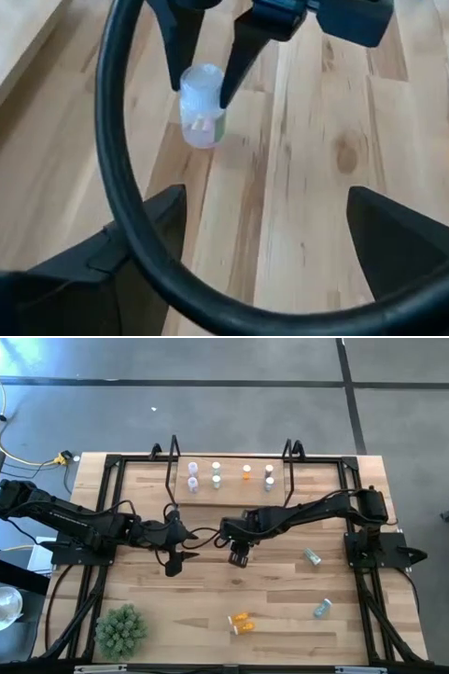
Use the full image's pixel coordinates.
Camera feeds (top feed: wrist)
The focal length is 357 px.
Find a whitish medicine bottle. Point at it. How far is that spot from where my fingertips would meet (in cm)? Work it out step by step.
Where the fingertips would meet: at (274, 203), depth ≈ 11.0 cm
Whitish medicine bottle: at (201, 115), depth ≈ 25.0 cm
Forward = object depth - fingertip depth = 25.0 - 11.0 = 14.0 cm
Right of the fingertips ≈ -3.8 cm
Down from the fingertips ≈ -3.7 cm
Total distance = √(forward² + right² + down²) = √(14.0² + (-3.8)² + (-3.7)²) = 15.0 cm
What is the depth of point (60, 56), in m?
0.333
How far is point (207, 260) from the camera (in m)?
0.237
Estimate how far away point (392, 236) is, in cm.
8.2
